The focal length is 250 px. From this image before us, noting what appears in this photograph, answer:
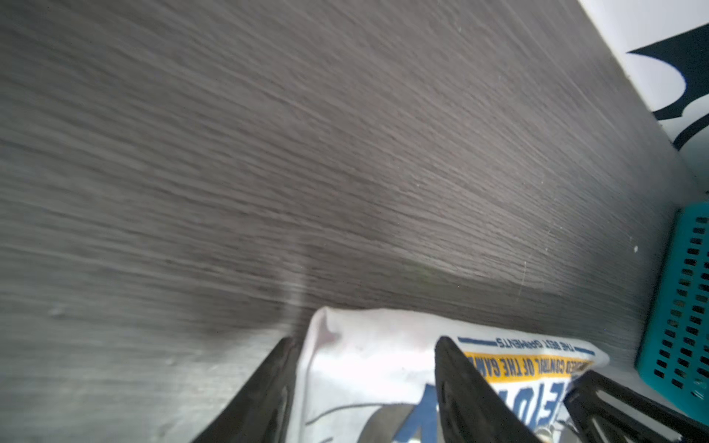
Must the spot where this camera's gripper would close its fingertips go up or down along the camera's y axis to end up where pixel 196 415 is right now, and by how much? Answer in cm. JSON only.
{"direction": "down", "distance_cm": 2.4}

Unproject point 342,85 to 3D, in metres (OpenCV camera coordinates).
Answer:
(-0.008, -0.052, 0.107)

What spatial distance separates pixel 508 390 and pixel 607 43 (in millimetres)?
250

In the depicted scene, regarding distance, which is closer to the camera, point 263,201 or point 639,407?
point 263,201

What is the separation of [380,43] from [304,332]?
12.7 cm

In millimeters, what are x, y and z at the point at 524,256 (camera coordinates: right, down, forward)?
(117, 28, 176)

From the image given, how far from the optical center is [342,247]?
11.6 centimetres

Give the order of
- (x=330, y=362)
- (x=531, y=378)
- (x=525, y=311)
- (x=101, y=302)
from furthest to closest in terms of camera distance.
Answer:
(x=525, y=311)
(x=531, y=378)
(x=330, y=362)
(x=101, y=302)

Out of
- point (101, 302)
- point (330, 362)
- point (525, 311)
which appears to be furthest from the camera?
point (525, 311)

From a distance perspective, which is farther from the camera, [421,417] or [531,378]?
[531,378]

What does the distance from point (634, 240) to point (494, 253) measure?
0.210 m

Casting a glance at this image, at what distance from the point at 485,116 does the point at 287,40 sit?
11.2 cm

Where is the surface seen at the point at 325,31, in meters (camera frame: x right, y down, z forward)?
(-0.014, -0.070, 0.101)

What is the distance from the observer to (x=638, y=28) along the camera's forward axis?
19.7cm

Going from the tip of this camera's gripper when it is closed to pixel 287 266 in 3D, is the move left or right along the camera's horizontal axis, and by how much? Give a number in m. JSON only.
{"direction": "left", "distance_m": 0.031}

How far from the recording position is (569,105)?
177 millimetres

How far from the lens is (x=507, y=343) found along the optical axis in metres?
0.149

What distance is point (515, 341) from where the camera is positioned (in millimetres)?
154

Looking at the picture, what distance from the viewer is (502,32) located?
5.59 inches

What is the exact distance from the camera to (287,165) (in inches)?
3.99

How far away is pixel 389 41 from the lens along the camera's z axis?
11.3 centimetres

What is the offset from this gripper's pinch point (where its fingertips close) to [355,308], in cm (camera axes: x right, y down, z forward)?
(-0.1, -0.7, 2.9)

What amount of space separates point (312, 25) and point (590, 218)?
25.1 cm

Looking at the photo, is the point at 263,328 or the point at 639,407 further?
the point at 639,407

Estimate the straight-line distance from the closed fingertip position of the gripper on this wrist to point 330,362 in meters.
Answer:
0.020

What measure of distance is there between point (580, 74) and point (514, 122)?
80 mm

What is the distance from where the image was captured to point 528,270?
0.180 meters
